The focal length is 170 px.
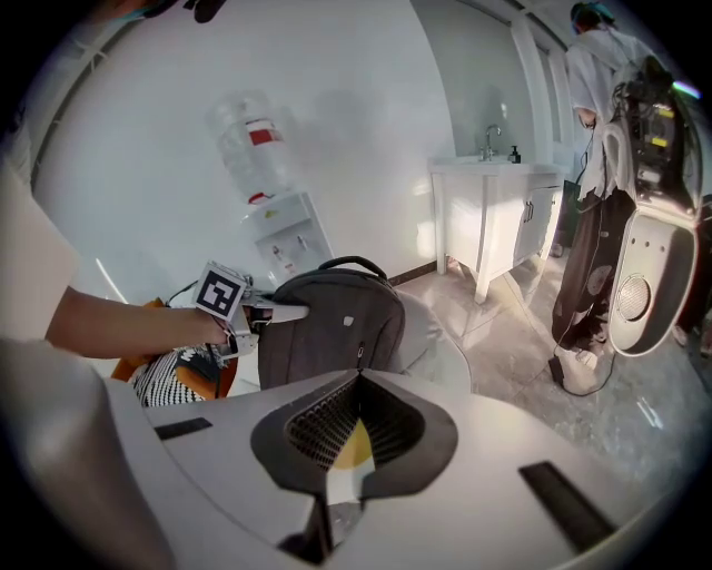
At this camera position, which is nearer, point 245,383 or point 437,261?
point 245,383

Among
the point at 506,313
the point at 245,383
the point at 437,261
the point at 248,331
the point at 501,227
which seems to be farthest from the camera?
the point at 437,261

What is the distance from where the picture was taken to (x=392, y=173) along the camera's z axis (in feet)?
2.760

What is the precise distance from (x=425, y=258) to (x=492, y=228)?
0.564 metres

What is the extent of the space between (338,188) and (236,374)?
3.311 ft

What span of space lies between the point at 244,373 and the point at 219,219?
79.5cm

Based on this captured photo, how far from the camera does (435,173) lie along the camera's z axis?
0.848m

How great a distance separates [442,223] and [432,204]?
0.141 m

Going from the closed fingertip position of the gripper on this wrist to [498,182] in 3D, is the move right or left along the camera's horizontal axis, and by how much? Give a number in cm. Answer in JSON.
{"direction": "right", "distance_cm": 60.6}

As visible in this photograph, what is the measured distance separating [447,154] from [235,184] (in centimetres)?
118.2

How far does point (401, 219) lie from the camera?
1.003m

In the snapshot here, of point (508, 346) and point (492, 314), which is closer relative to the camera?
point (508, 346)

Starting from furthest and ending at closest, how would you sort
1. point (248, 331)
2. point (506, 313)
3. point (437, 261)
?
1. point (437, 261)
2. point (506, 313)
3. point (248, 331)

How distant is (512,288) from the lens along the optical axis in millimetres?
884

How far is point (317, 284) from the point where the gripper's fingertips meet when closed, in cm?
20.3

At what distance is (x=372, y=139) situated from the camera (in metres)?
0.721

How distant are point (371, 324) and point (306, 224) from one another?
0.492 meters

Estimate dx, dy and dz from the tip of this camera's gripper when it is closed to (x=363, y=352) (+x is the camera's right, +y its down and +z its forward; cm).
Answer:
(1.3, 7.3, 20.2)

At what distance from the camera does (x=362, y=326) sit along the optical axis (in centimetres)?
30.3

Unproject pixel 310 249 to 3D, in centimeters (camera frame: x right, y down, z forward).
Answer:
(-20.4, -15.1, 67.5)

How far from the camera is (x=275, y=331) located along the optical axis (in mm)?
290

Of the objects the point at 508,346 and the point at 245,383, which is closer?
the point at 245,383

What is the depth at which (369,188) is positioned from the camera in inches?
34.01

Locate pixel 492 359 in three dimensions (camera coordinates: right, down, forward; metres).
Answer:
(0.656, 0.361, 0.669)

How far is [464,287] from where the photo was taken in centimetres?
105.6

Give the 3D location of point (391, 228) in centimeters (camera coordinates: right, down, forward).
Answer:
(19.6, -36.4, 102.2)

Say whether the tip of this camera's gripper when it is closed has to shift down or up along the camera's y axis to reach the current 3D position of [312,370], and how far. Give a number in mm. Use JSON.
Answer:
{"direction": "down", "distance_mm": 113}
